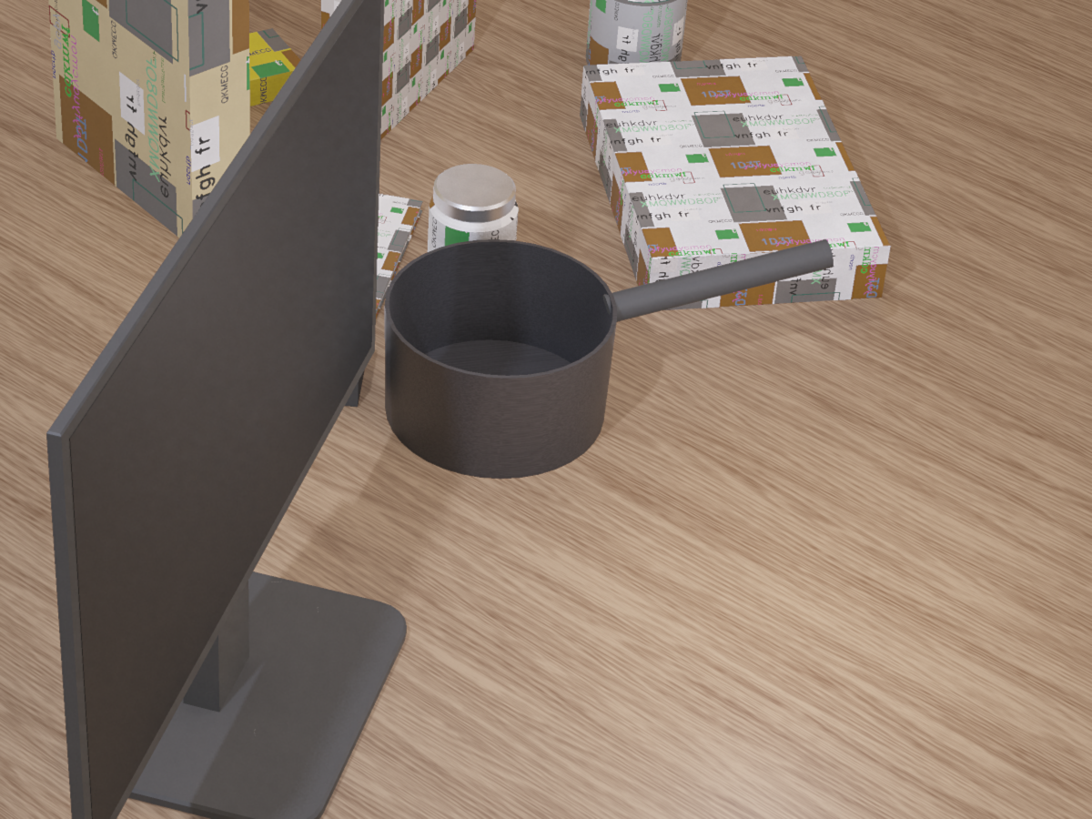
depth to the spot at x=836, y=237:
2.21 meters.
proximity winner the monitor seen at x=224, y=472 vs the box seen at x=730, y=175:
The monitor.
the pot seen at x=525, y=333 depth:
2.15 meters.
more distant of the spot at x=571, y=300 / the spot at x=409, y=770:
The spot at x=571, y=300.
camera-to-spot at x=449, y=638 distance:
1.90 meters.
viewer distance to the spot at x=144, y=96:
2.20 meters.
